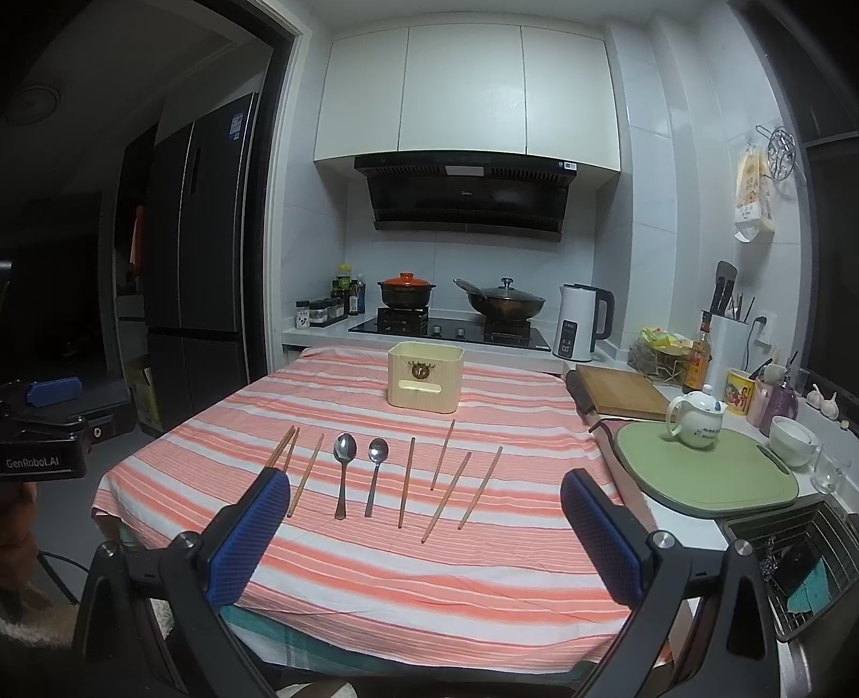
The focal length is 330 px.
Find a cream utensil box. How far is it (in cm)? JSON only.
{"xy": [424, 374], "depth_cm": 72.2}
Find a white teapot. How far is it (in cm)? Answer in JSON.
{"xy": [696, 425], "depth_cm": 42.1}
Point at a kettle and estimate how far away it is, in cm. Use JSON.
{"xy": [577, 335], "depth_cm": 97.1}
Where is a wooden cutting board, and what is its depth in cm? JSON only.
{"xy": [618, 393], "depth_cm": 67.4}
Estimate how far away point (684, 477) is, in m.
0.361
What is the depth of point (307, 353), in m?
1.111
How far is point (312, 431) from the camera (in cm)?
62.4
